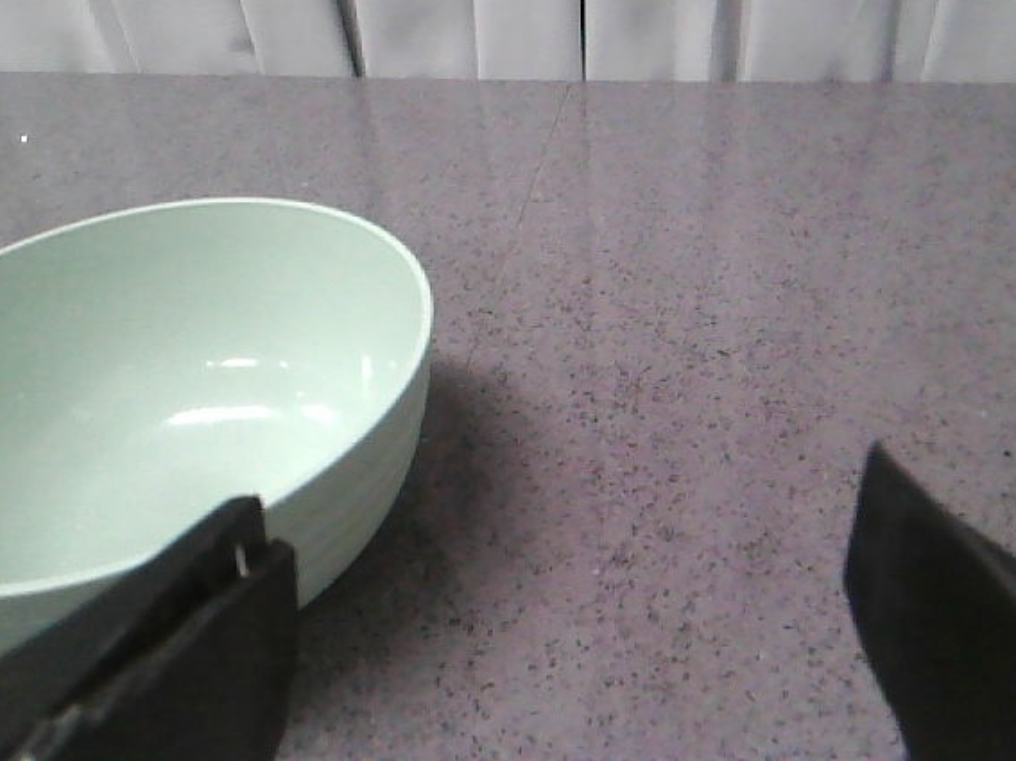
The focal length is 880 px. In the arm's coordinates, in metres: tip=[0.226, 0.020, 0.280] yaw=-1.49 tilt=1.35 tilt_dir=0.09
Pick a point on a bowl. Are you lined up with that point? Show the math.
Bowl: pixel (183, 357)
Spot straight below the gripper: below the picture
Gap right in the picture ≈ -0.167 m
Gap up in the picture ≈ 0.226 m
Picture right, in the arm's axes = (cos(yaw), sin(yaw)) = (cos(-1.49), sin(-1.49)) = (0.081, -0.997)
Picture up, in the arm's axes = (-sin(yaw), cos(yaw)) = (0.997, 0.081)
Move = gap right * picture right + gap up * picture up = -0.167 * (0.081, -0.997) + 0.226 * (0.997, 0.081) = (0.212, 0.185) m
Goal = tip + move = (0.226, 0.020) + (0.212, 0.185) = (0.438, 0.205) m
Distance to move = sqrt(0.212^2 + 0.185^2) = 0.281 m
Lined up (within 0.02 m)? 0.281 >= 0.02, so no
